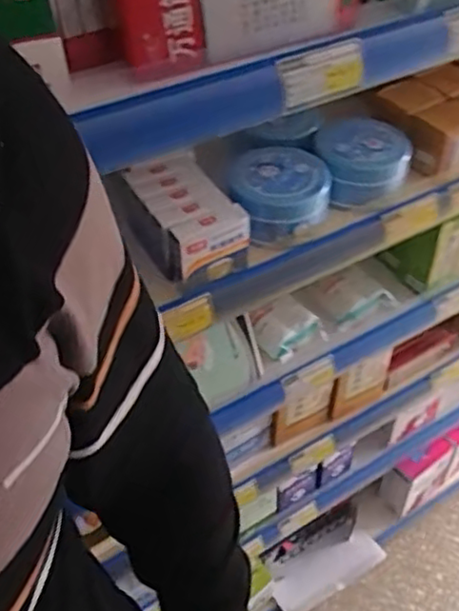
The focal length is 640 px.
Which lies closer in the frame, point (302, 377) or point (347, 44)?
point (347, 44)

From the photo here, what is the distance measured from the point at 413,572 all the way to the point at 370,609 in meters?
0.115

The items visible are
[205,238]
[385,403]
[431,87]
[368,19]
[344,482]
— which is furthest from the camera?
[344,482]

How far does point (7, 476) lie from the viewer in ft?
0.658

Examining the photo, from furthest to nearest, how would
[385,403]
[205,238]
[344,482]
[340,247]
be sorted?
[344,482], [385,403], [340,247], [205,238]

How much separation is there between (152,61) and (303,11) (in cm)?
11.5

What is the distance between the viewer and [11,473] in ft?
0.662

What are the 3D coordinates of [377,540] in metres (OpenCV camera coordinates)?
(0.284, 0.447, 1.258)

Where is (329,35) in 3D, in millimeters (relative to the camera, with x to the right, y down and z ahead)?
(71, -193, 441)

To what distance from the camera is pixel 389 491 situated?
1.215m

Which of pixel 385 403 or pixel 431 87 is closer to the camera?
pixel 431 87

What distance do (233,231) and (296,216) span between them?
6.7cm

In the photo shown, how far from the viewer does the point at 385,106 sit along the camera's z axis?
656 millimetres

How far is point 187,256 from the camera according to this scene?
1.693 ft

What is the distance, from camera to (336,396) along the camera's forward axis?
88.4cm

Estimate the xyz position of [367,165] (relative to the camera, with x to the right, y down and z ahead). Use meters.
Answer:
(0.131, -0.133, 0.594)

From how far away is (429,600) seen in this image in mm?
1277

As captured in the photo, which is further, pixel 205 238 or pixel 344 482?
pixel 344 482

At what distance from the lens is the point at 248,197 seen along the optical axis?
56.0 cm

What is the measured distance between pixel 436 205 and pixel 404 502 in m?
0.729

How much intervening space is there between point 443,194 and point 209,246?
27.5cm

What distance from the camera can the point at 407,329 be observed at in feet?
2.667

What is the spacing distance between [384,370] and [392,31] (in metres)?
0.542
